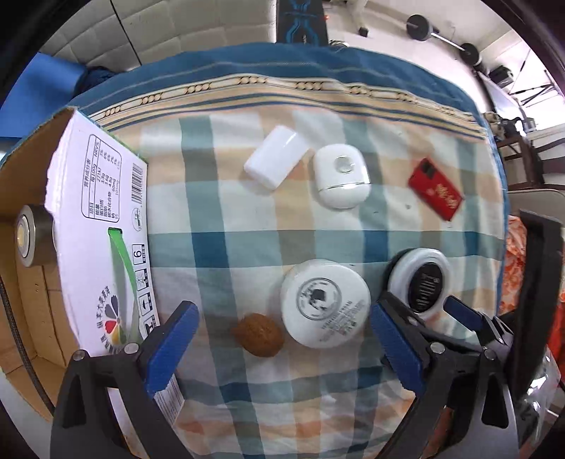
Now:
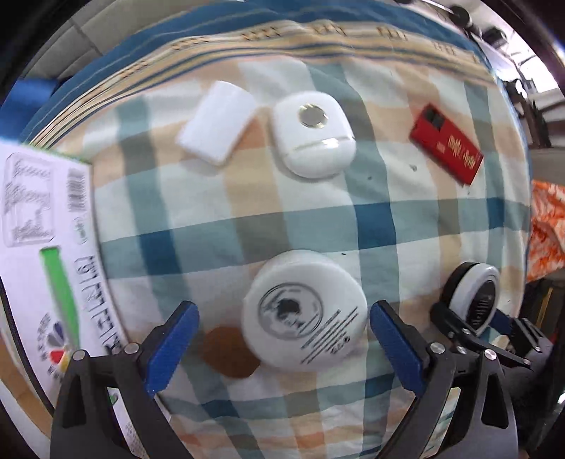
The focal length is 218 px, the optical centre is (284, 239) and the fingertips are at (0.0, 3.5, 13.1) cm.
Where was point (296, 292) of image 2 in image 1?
[324, 285]
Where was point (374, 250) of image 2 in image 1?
[373, 264]
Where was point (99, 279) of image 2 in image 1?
[146, 265]
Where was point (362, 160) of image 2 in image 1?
[372, 198]
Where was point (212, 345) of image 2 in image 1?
[245, 329]
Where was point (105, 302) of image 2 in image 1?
[148, 287]
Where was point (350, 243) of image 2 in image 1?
[357, 258]
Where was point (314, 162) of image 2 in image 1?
[339, 197]
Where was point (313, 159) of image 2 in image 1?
[339, 195]
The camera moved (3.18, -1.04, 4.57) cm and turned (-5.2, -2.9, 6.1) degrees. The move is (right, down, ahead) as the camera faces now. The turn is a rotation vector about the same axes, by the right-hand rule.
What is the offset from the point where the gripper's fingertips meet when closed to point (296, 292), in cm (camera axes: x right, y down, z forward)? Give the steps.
Match in image 1: (324, 285)
Lens distortion: small
Without the rotation = (324, 285) rotated by (5.2, 2.9, -6.1) degrees = (338, 260)
Parallax in x = 338 - 296 = 42 px
Pixels from centre = 338 - 284 = 54 px
Depth = (focal length × move right - pixels from centre × move ahead) / parallax = (218 × 3.18 - 54 × 4.57) / 42 = (693.24 - 246.78) / 42 = 446.46 / 42 = 10.6 cm
Right of the camera = (x - centre x) × depth / focal length = (296 - 284) × 10.6 / 218 = 0.6 cm
Down from the camera = (y - centre y) × depth / focal length = (292 - 239) × 10.6 / 218 = 2.6 cm
From the fingertips = (right, down, depth) - fingertips = (0.6, 2.6, 10.6) - (0.0, 3.5, 13.1) = (0.6, -0.9, -2.5) cm
Between the fingers? maybe
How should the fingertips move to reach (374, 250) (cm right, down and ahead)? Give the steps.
Match in image 1: (373, 264)
Lens distortion: small
Without the rotation = (373, 264) rotated by (5.2, 2.9, -6.1) degrees = (387, 234)
Parallax in y = 234 - 250 = -16 px
Pixels from centre = 234 - 239 = -5 px
Depth = (focal length × move down - pixels from centre × move ahead) / parallax = (218 × (-1.04) - (-5) × 4.57) / (-16) = (-226.72 - (-22.85)) / (-16) = -203.87 / (-16) = 12.7 cm
Right of the camera ≈ 5.6 cm
Down from the camera ≈ 0.7 cm
From the fingertips = (right, down, depth) - fingertips = (5.6, 0.7, 12.7) - (0.0, 3.5, 13.1) = (5.6, -2.8, -0.4) cm
Between the fingers? no
